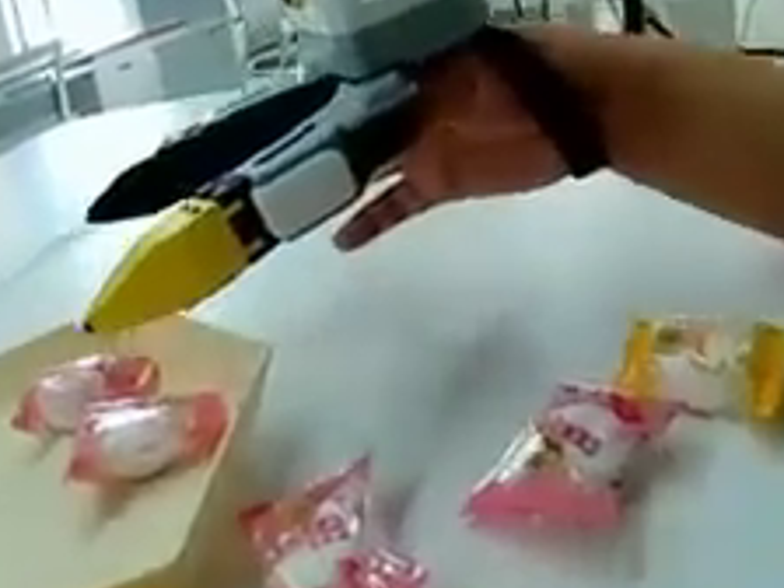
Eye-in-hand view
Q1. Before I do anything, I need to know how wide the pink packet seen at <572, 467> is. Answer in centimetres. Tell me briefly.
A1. Width-wise, the pink packet seen at <572, 467> comes in at 3.9cm.

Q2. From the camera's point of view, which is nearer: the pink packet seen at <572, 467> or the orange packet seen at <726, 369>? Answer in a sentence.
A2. Of the two, the pink packet seen at <572, 467> and the orange packet seen at <726, 369>, the one nearest the camera is the pink packet.

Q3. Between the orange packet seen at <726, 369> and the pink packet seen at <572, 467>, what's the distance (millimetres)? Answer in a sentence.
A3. Taking depth into account, the orange packet seen at <726, 369> and the pink packet seen at <572, 467> are 73mm apart.

